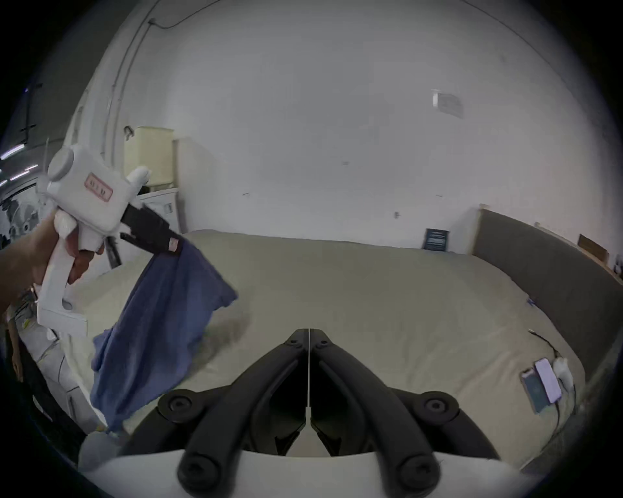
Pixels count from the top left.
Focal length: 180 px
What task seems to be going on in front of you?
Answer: Handling or folding a cloth with handheld grippers.
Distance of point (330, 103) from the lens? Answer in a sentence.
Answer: It's roughly 88.3 cm from the lens.
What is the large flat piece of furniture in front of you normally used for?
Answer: It looks like a bed, which is normally used for sleeping or resting.
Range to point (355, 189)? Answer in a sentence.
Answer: The camera is 104.4 cm from point (355, 189).
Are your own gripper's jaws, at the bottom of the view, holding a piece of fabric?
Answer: No, the jaws at the bottom of the view aren't holding any fabric.
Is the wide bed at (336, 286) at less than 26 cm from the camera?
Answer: No
